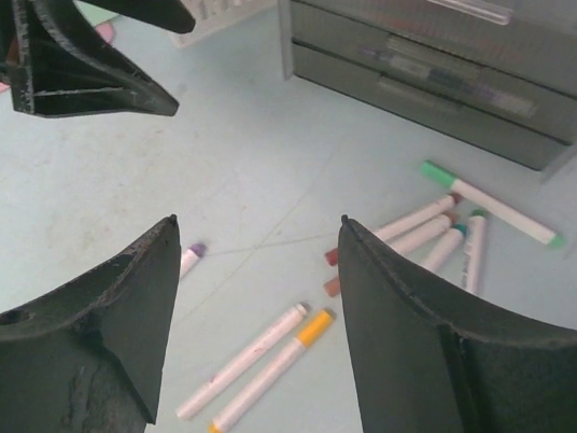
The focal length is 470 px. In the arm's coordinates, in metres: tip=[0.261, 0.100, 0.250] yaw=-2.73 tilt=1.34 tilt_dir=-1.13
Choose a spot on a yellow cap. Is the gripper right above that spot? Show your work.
Yellow cap: pixel (321, 322)
Where the gripper would land: (288, 325)
Error right in the image ≈ 0.026 m
Error up in the image ≈ 0.002 m
Image right, in the arm's axes = (cos(yaw), sin(yaw)) = (cos(-2.73), sin(-2.73)) = (-0.916, -0.400)
Image up, in the arm's axes = (-sin(yaw), cos(yaw)) = (0.400, -0.916)
Move = error right · image right + error up · image up = 0.026 · (-0.916, -0.400) + 0.002 · (0.400, -0.916) = (-0.023, -0.012) m
New position = tip + move = (0.261, 0.100) + (-0.023, -0.012) = (0.238, 0.088) m
Distance to move = √((-0.023)² + (-0.012)²) = 0.026 m
Lined up (within 0.02 m)? 0.026 ≥ 0.02, so no
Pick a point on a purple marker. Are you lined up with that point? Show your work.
Purple marker: pixel (194, 252)
Where the gripper would land: (288, 325)
Error right in the image ≈ -0.077 m
Error up in the image ≈ 0.060 m
Image right, in the arm's axes = (cos(yaw), sin(yaw)) = (cos(-2.73), sin(-2.73)) = (-0.916, -0.400)
Image up, in the arm's axes = (-sin(yaw), cos(yaw)) = (0.400, -0.916)
Move = error right · image right + error up · image up = -0.077 · (-0.916, -0.400) + 0.060 · (0.400, -0.916) = (0.095, -0.024) m
New position = tip + move = (0.261, 0.100) + (0.095, -0.024) = (0.356, 0.076) m
Distance to move = √(0.095² + (-0.024)²) = 0.098 m
Lined up (within 0.02 m)? 0.098 ≥ 0.02, so no
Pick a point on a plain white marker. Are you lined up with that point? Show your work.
Plain white marker: pixel (248, 357)
Where the gripper would land: (288, 325)
Error right in the image ≈ -0.031 m
Error up in the image ≈ -0.023 m
Image right, in the arm's axes = (cos(yaw), sin(yaw)) = (cos(-2.73), sin(-2.73)) = (-0.916, -0.400)
Image up, in the arm's axes = (-sin(yaw), cos(yaw)) = (0.400, -0.916)
Move = error right · image right + error up · image up = -0.031 · (-0.916, -0.400) + (-0.023) · (0.400, -0.916) = (0.019, 0.033) m
New position = tip + move = (0.261, 0.100) + (0.019, 0.033) = (0.280, 0.133) m
Distance to move = √(0.019² + 0.033²) = 0.038 m
Lined up (within 0.02 m)? 0.038 ≥ 0.02, so no
